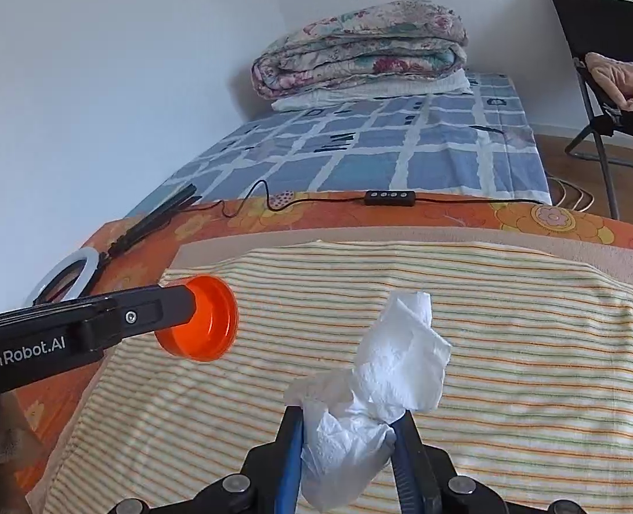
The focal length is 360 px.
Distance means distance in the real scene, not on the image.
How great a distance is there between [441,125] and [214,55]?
90.7cm

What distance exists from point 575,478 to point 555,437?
0.109ft

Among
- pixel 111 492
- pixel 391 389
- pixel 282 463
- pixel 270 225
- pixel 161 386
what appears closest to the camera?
pixel 282 463

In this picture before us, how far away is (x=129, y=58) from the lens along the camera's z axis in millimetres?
837

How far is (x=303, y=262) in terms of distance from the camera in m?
0.38

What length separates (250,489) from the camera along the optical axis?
0.07 meters

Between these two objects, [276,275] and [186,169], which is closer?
[276,275]

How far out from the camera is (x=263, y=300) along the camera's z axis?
0.35 m

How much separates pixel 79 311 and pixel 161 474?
21.1 centimetres

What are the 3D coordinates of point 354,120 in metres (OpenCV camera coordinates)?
(0.098, -0.380, 0.936)

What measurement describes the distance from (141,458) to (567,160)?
1.56 meters

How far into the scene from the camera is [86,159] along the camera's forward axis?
774 millimetres

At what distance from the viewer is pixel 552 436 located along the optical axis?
6.88 inches

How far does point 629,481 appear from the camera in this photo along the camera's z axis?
12.8cm

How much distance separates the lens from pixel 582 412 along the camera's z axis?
0.18m

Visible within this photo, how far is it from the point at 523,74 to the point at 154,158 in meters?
1.48

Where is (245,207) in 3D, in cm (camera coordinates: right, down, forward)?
(-11.8, -8.5, 58.5)

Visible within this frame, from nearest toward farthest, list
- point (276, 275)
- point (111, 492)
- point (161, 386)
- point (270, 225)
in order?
point (111, 492) < point (161, 386) < point (276, 275) < point (270, 225)

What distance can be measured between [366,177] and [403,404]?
54.7 centimetres

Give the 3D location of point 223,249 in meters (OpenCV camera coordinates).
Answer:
(-0.123, -0.013, 0.462)

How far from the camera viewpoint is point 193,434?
25.4 cm

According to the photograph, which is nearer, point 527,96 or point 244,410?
point 244,410

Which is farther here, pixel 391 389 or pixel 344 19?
pixel 344 19
